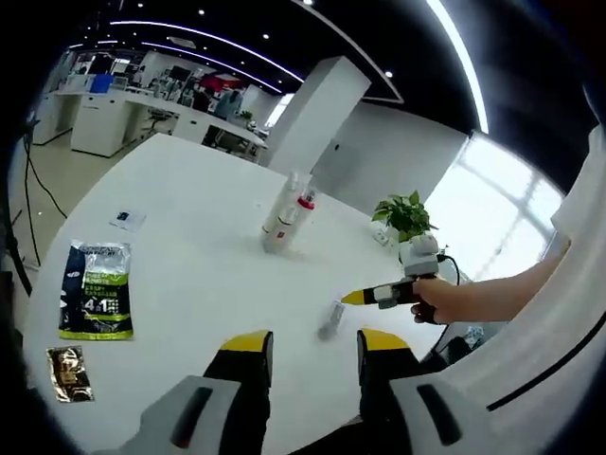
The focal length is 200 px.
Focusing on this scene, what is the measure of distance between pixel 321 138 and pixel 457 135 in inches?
81.67

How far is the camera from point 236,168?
80.2 centimetres

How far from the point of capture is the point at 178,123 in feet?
4.979

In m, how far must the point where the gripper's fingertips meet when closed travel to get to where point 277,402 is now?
0.153

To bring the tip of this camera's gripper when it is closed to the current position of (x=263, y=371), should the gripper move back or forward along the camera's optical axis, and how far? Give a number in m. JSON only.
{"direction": "back", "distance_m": 0.052}

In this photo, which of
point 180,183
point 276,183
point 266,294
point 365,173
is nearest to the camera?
point 266,294

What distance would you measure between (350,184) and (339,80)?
1736mm

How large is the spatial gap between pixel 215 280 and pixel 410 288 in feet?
1.017

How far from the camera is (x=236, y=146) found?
9.985ft

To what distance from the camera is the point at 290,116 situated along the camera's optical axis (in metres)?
2.517

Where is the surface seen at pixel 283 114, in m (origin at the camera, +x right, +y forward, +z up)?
(-0.449, 2.673, 1.969)

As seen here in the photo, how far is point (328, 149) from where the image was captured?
12.159ft

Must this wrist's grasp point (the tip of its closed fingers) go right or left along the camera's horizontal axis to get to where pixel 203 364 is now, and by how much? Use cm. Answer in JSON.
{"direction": "left", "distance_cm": 11.9}

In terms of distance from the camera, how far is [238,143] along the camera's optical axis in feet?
9.924

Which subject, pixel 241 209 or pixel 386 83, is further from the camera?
pixel 386 83

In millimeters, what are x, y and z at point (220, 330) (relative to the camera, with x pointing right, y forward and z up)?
(-118, 219, -116)

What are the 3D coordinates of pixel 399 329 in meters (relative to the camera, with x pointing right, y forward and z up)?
(0.229, 0.456, -0.236)

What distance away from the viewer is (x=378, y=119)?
9.872 ft

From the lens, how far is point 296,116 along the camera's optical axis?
7.804 ft

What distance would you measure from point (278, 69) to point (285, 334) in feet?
19.947

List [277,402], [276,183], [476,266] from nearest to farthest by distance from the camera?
[277,402]
[276,183]
[476,266]

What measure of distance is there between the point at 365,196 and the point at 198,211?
9.524 ft

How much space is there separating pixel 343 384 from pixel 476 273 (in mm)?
2418

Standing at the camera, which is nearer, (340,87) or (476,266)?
(476,266)

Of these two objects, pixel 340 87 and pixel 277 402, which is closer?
pixel 277 402

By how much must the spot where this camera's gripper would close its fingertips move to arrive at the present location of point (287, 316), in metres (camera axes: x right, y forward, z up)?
(-0.038, 0.185, -0.074)

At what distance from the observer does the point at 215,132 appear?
2722 mm
